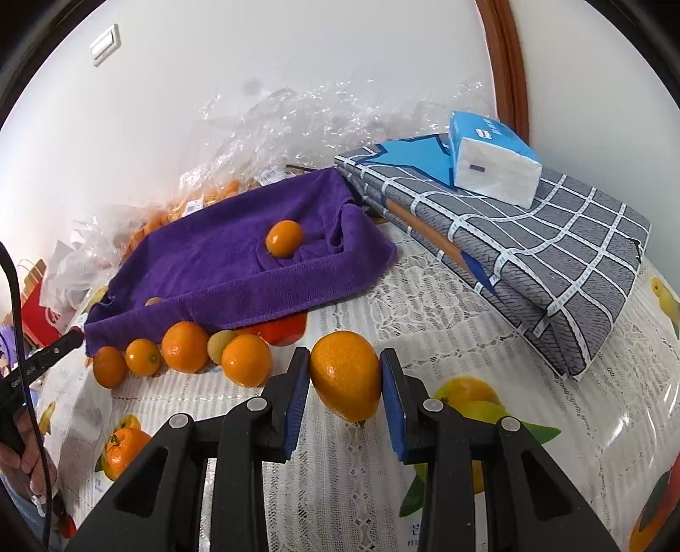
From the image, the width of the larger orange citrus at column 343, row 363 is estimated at 0.030 meters.
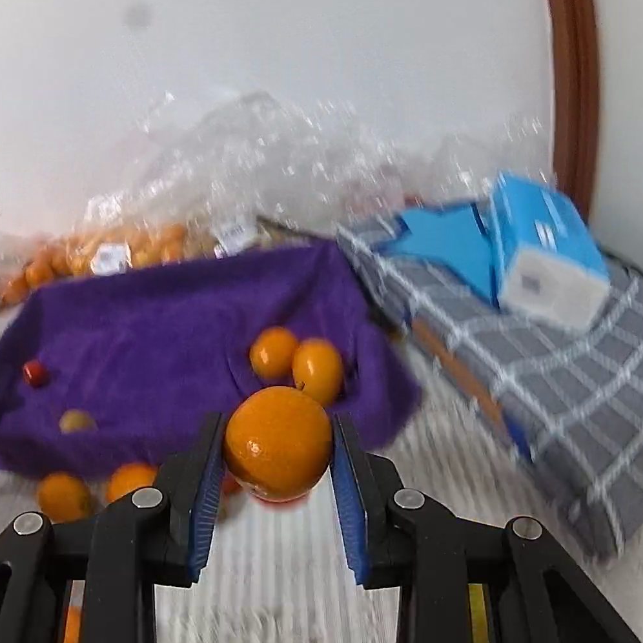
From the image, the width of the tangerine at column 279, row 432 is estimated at 0.030 meters.
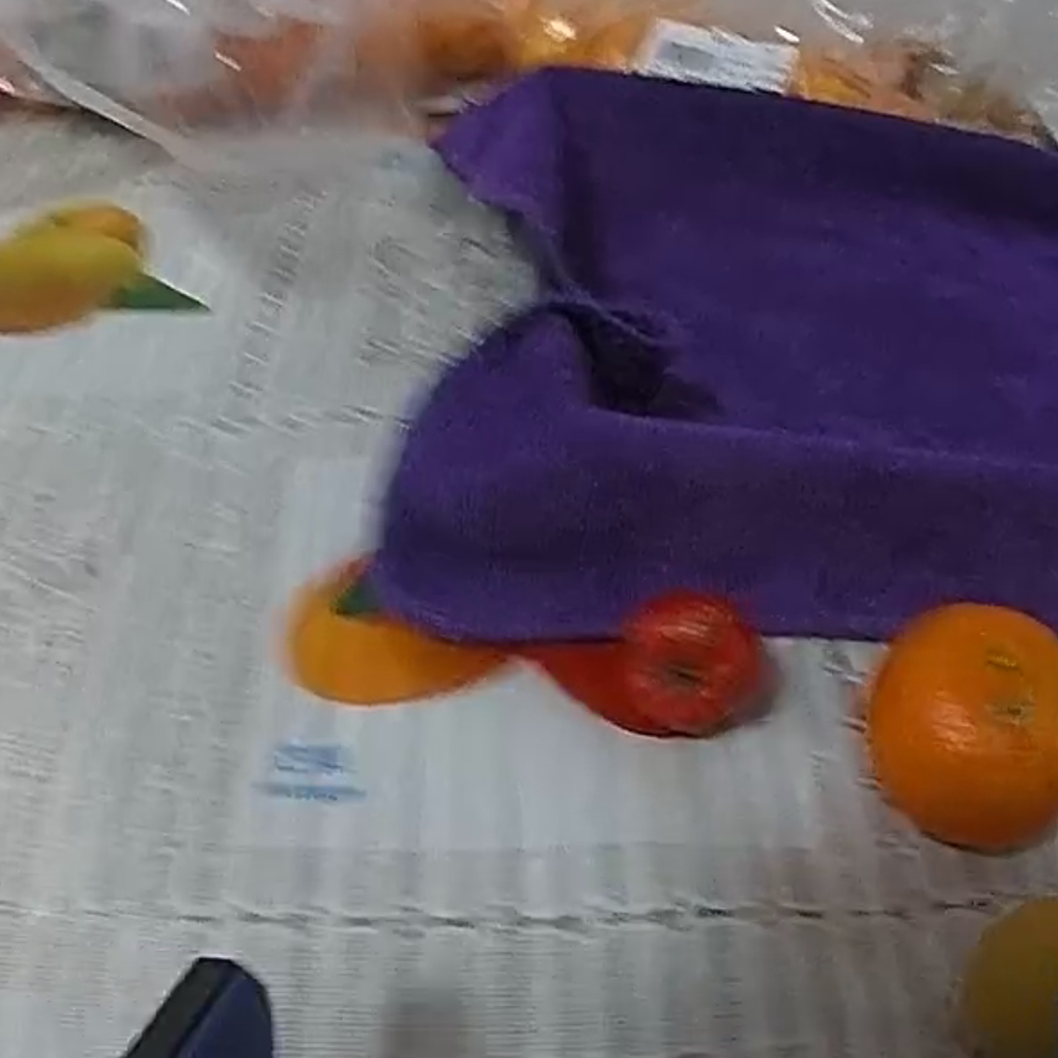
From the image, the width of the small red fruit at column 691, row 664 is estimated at 0.025 meters.
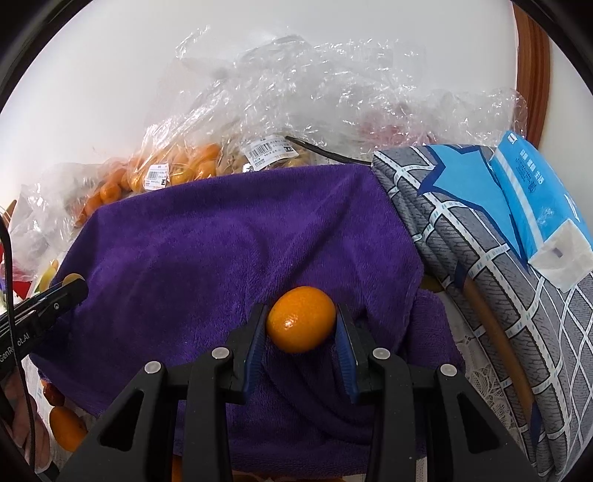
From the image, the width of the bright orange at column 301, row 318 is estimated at 0.035 meters.
